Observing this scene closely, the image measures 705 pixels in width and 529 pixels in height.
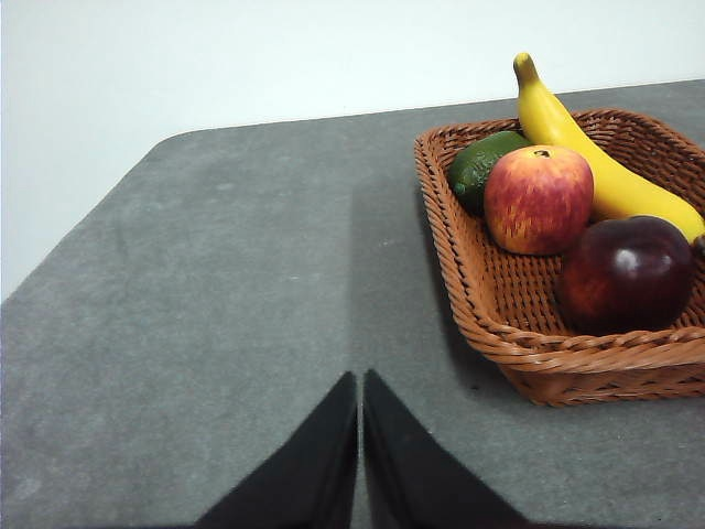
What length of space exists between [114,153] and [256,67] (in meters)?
0.247

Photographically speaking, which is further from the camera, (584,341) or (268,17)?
(268,17)

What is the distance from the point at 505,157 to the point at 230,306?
0.215 metres

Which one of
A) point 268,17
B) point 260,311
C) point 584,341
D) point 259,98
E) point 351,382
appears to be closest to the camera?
point 351,382

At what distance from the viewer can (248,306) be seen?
350 mm

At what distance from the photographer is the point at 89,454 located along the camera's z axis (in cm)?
25.8

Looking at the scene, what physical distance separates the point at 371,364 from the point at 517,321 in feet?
0.292

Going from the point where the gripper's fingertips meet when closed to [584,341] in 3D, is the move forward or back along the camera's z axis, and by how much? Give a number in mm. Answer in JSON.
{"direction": "forward", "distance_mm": 81}

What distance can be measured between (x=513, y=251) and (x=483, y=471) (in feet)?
0.535

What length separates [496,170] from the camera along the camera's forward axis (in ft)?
1.091

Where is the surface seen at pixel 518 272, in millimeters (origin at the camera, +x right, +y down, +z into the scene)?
(105, 5, 334)

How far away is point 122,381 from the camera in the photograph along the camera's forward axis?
0.982 feet

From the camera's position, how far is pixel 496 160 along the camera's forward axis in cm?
37.3

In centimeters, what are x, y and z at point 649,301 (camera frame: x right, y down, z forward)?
(13.7, 1.7, 23.9)

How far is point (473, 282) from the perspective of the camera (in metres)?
0.246

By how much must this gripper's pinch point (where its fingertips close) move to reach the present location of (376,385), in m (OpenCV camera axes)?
(0.002, -0.003, -0.011)

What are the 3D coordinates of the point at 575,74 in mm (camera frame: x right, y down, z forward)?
(292, -260, 685)

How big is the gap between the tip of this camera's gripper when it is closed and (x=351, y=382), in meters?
0.011

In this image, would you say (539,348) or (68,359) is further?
(68,359)

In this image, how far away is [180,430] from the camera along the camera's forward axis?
0.868ft

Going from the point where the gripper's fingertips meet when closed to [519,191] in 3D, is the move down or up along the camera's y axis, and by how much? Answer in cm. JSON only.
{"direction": "up", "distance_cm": 7.6}

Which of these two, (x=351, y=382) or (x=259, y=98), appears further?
(x=259, y=98)

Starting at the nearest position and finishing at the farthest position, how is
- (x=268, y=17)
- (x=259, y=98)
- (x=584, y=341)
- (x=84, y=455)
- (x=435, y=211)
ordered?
(x=584, y=341), (x=84, y=455), (x=435, y=211), (x=268, y=17), (x=259, y=98)

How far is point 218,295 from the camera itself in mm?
365

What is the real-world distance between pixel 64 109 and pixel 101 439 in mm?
591

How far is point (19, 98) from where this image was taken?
68.0 centimetres

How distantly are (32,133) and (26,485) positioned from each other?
2.044ft
